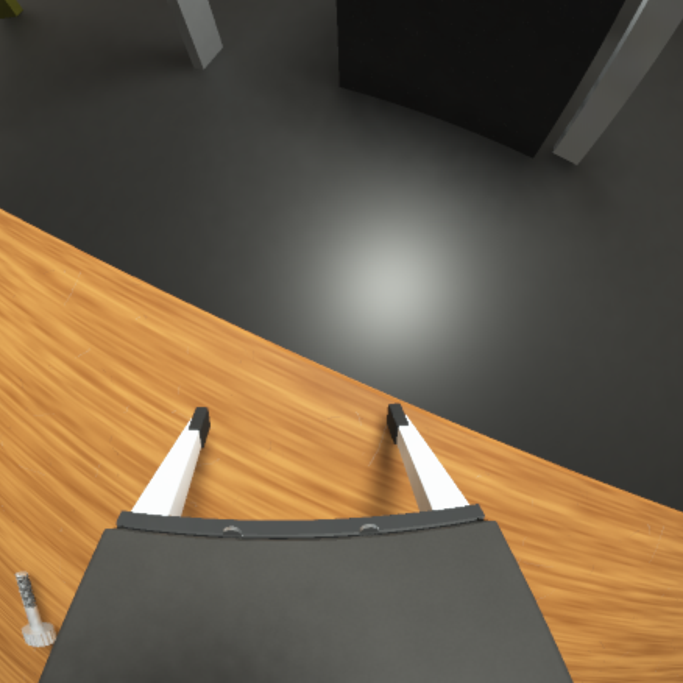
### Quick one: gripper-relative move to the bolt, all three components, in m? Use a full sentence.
The gripper-frame move from the fingertips to the bolt is 0.138 m to the left, 0.112 m down and 0.062 m back.

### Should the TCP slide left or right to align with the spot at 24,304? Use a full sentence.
Compared with the jaws, the spot at 24,304 is off to the left.

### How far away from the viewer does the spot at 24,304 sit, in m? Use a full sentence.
From the lens, the spot at 24,304 is about 0.197 m away.

